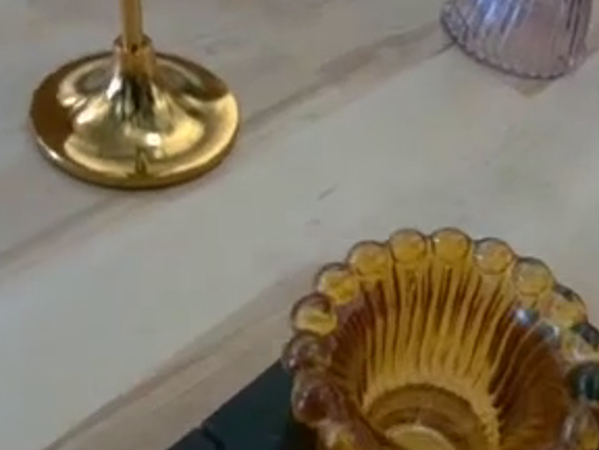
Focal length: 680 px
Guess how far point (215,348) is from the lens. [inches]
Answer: ~7.4 inches.
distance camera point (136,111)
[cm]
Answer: ~22.6 centimeters.
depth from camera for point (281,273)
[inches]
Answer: ~8.1 inches.
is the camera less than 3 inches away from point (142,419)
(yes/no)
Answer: No.
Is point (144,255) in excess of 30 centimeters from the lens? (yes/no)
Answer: No.
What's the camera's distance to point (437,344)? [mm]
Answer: ~101 millimeters.
